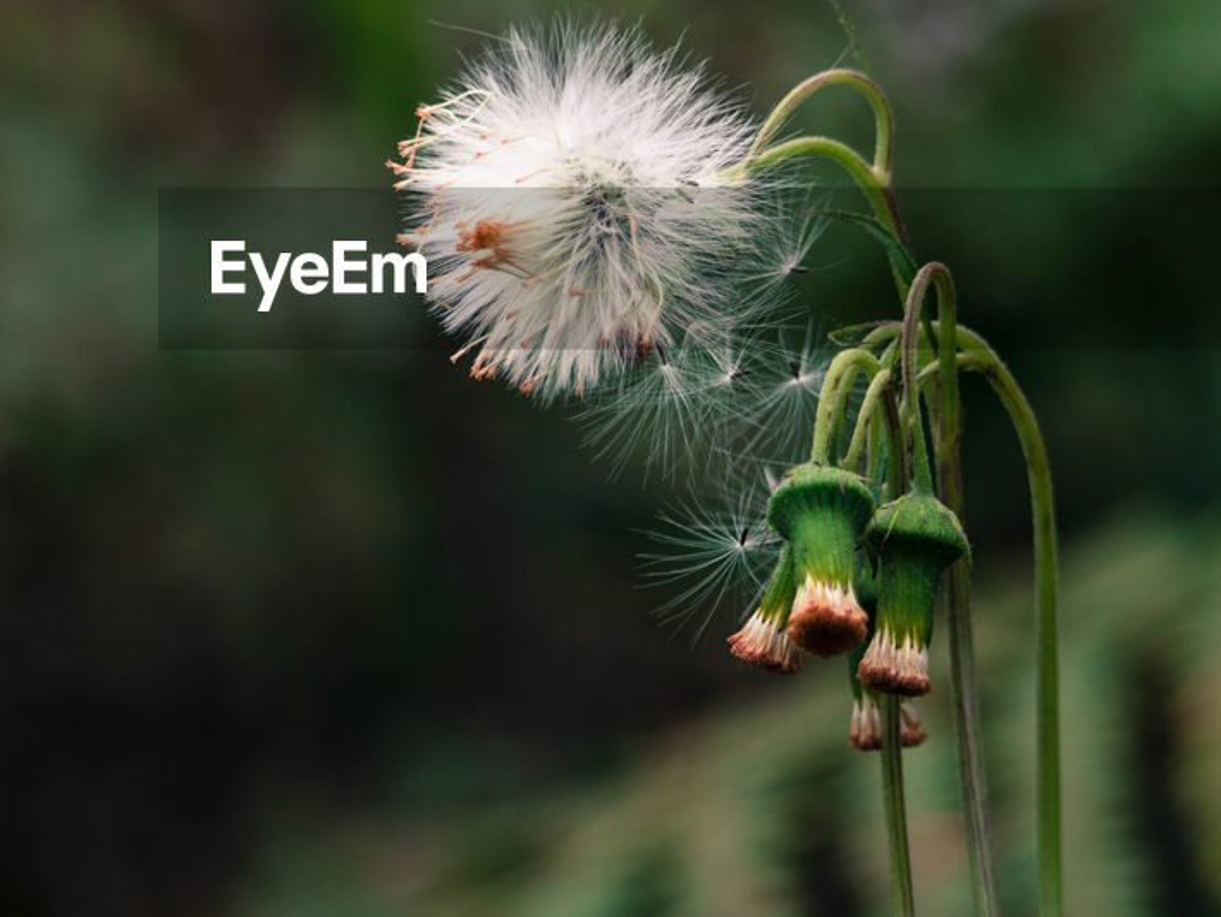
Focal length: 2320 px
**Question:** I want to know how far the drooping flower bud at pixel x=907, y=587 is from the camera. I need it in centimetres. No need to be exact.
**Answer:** It's roughly 14 centimetres from the lens.

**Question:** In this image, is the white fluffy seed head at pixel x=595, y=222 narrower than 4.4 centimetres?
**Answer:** Yes.

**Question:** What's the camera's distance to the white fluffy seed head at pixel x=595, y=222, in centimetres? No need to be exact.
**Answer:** I'd say 16 centimetres.

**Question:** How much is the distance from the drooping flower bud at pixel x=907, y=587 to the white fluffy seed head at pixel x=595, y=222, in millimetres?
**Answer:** Around 35 millimetres.

